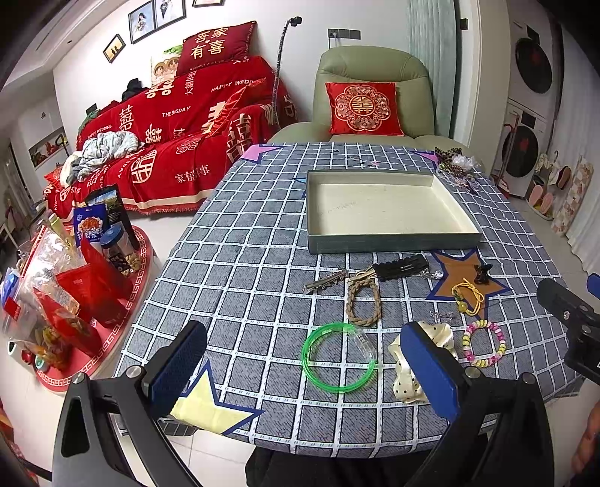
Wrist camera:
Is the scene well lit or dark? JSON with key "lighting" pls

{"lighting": "well lit"}

Give me the depth of the black hair clip at (401, 267). Give it in inches. Digits only.

11.7

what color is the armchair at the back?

Pale olive green

Is the grey checked cloth at (240, 262) less than 6 inches from the camera? Write 1 for yes and 0 for no.

0

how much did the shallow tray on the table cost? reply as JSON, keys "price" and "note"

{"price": null, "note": "can't tell the price from a photo"}

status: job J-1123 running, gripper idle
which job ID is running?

The running job is J-1123.

